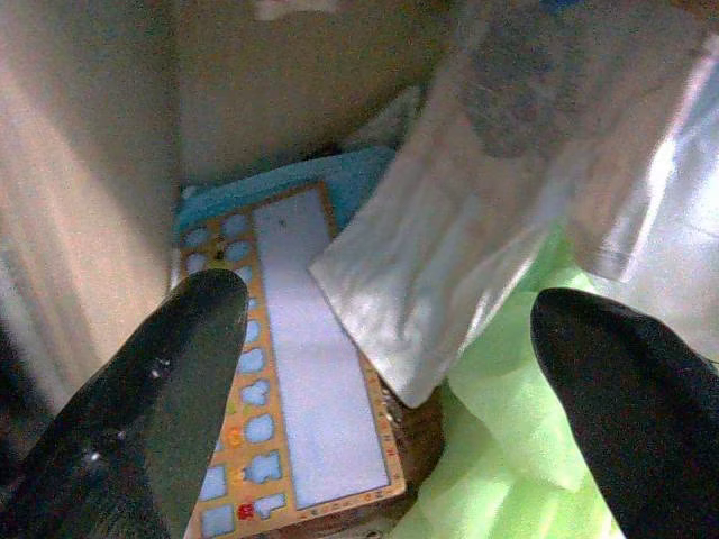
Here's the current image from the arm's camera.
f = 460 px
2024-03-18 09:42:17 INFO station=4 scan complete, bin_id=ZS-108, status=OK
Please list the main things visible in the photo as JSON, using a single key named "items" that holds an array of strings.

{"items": ["board with an orange border and cut-out shapes", "pale bag or packet", "light green crumpled material", "blue material", "tan panels", "two dark gripper fingers"]}

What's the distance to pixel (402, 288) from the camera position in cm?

47.9 centimeters

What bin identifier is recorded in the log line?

The recorded bin identifier is ZS-108.

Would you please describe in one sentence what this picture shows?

The picture shows a close view between two dark gripper fingers of an assortment of items, including a flat board with an orange border, a pale packet, and crumpled light green material, beside tan panels.

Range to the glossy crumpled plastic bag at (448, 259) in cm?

44.0 centimeters

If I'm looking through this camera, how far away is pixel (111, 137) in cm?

32.6 centimeters

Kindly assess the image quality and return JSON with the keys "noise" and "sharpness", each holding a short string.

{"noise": "clearly visible grain", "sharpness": "soft, with some blurring"}

